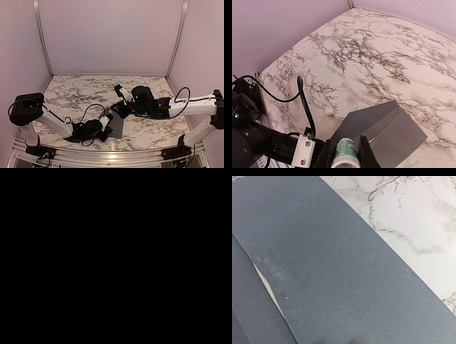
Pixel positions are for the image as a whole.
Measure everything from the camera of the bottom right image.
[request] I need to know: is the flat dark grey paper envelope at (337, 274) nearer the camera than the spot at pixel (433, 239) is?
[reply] yes
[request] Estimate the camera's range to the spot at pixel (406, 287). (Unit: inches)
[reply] 5.2
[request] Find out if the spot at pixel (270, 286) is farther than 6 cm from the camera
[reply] yes
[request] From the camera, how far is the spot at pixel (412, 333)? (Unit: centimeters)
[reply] 11.7
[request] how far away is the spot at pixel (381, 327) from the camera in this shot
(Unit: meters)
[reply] 0.118
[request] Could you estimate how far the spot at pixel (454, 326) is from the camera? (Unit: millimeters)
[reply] 120
